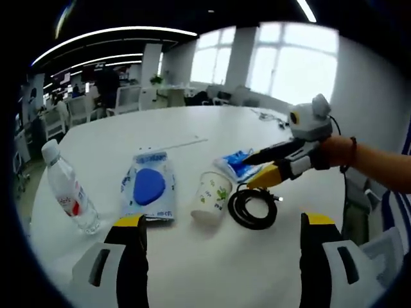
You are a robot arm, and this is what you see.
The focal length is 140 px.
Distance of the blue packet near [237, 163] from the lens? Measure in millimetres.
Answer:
about 377 millimetres
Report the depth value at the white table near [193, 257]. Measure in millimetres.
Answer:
about 172 millimetres
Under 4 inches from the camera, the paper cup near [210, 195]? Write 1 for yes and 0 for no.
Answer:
0
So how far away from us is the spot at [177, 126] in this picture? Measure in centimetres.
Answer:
about 62.0 centimetres
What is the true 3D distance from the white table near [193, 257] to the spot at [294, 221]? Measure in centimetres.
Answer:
about 23.1 centimetres
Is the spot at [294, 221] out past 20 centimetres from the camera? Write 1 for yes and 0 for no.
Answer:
1
